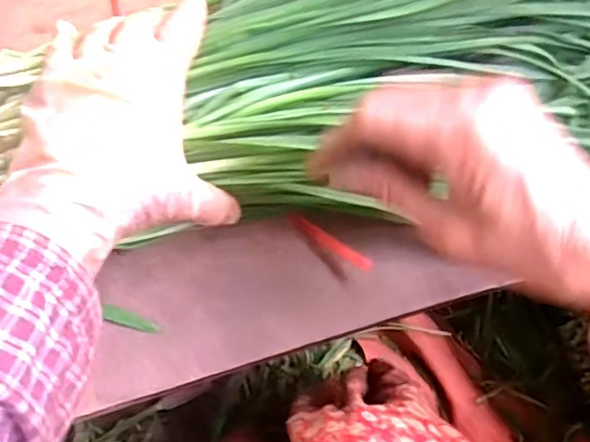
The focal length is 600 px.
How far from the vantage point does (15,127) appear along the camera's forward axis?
0.302m

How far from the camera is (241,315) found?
35.1cm

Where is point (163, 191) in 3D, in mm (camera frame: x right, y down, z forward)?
(-63, -14, 288)

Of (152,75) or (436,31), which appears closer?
(152,75)

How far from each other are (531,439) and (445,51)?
1.626 ft

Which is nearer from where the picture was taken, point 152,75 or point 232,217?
point 152,75

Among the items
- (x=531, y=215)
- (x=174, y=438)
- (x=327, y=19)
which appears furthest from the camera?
(x=174, y=438)

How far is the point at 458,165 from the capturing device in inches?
8.53

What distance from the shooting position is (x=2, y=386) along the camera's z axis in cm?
21.1

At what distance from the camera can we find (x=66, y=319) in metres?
0.242

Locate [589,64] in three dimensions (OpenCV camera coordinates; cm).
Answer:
(19.7, -10.5, 38.8)

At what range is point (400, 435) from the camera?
0.920ft

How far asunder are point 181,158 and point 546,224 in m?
0.176

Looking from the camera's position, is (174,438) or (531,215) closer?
(531,215)

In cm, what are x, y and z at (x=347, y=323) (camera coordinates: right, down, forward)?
(3.1, 6.0, 35.3)

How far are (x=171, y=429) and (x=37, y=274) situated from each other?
359mm

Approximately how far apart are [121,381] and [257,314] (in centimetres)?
8.2

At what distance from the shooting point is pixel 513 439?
652mm

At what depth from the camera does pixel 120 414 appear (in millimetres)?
517

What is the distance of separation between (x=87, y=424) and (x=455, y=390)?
376 millimetres

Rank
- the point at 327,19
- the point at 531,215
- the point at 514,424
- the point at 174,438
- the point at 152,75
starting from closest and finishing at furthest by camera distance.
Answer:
1. the point at 531,215
2. the point at 152,75
3. the point at 327,19
4. the point at 174,438
5. the point at 514,424

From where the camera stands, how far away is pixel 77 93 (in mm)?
283

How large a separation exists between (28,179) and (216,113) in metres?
0.103
